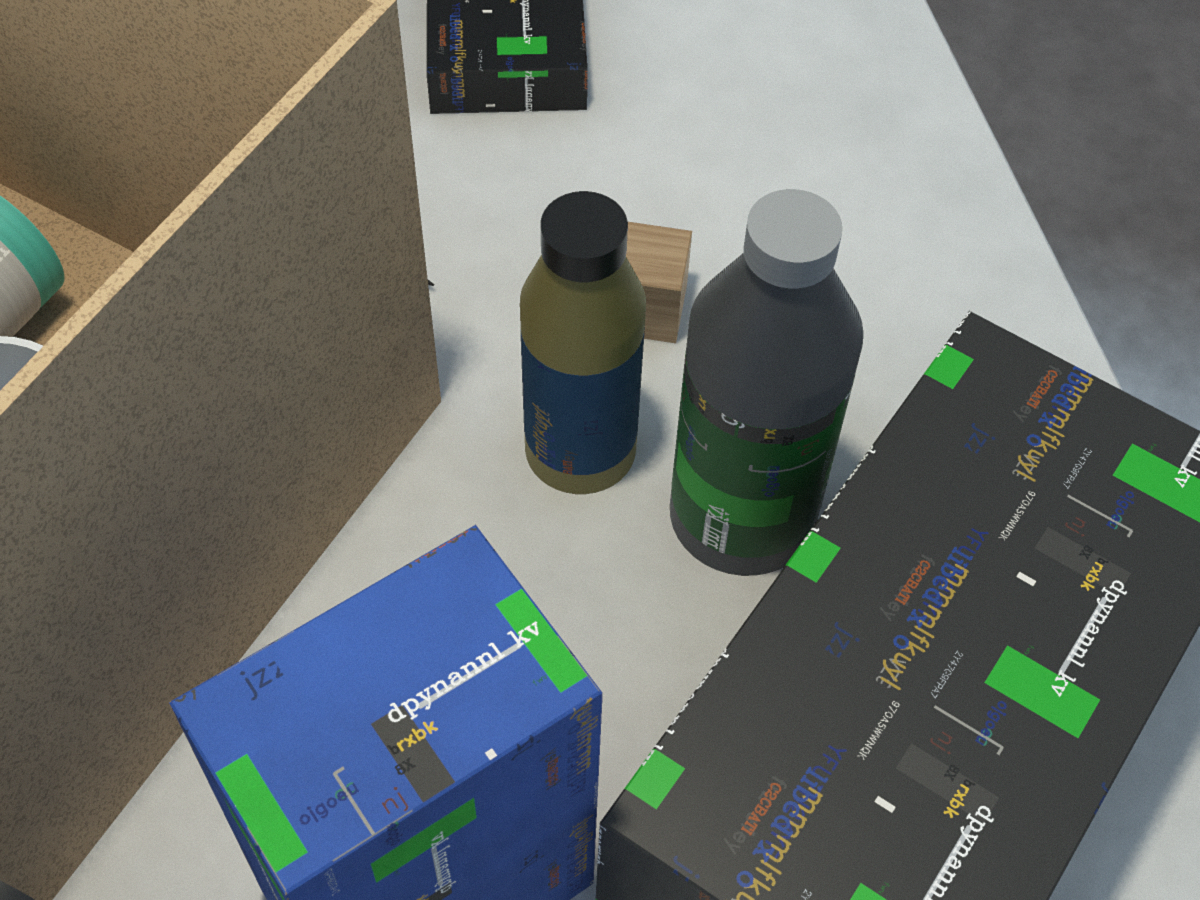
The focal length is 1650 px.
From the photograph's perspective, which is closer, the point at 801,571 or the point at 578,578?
the point at 801,571

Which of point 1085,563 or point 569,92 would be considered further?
point 569,92

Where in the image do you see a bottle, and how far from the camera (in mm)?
(582, 347), 586 mm

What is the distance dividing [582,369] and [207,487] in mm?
140

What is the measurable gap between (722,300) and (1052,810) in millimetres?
192

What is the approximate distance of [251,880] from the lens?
582 millimetres

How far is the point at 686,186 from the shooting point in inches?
29.94

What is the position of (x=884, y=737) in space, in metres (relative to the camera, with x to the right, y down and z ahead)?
(0.090, 0.091, 0.522)

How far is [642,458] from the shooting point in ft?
2.23

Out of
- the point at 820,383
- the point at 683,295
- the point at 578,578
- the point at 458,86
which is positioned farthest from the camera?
the point at 458,86

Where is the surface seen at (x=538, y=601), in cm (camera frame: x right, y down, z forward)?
(-2.4, 5.9, 64.4)

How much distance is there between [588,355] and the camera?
23.20 inches

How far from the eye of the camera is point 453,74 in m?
0.76

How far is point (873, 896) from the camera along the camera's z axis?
1.623 feet

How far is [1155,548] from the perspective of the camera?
56.1 cm

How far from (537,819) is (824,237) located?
0.653 feet

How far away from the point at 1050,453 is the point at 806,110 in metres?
0.27

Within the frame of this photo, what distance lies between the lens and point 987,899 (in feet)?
1.62
